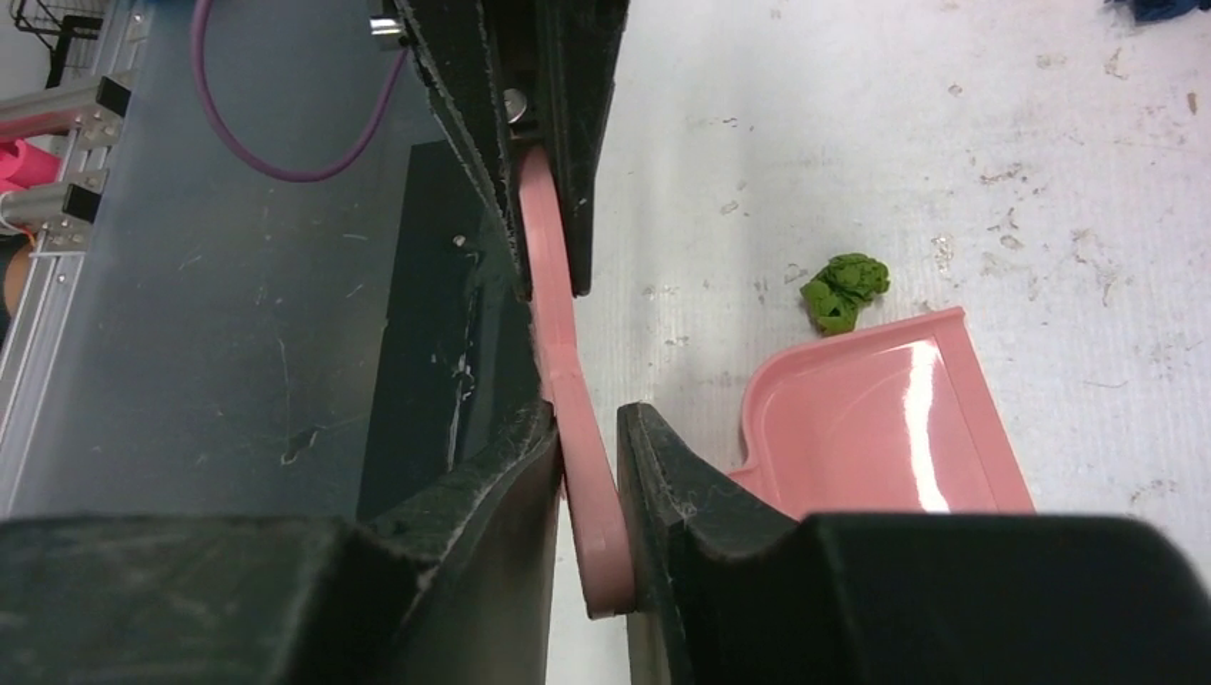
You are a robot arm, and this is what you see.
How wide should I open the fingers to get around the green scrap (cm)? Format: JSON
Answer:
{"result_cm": 3}
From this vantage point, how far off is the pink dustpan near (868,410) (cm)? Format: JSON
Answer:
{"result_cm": 33}
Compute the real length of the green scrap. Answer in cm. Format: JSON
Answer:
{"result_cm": 4}
